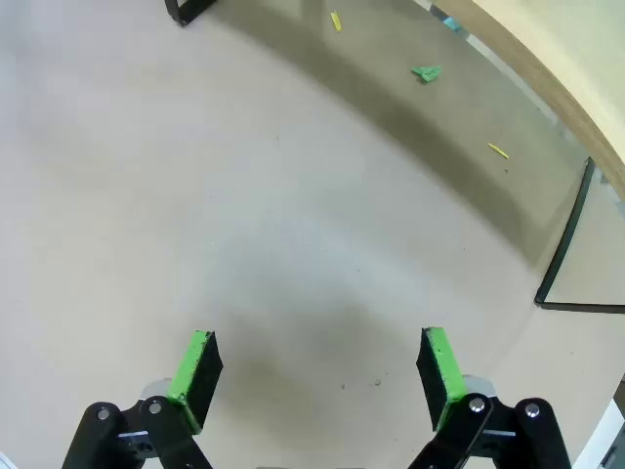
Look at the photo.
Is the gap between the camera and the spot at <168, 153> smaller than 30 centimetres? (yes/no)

yes

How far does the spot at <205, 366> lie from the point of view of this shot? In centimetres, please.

It's about 11.6 centimetres away.

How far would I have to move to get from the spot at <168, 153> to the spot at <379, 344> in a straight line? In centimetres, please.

Best guess: 21.0 centimetres.

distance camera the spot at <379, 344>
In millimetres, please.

The spot at <379, 344> sits about 249 millimetres away.

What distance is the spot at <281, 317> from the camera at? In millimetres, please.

It's about 242 millimetres away.

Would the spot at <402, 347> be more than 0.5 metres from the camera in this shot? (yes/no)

no

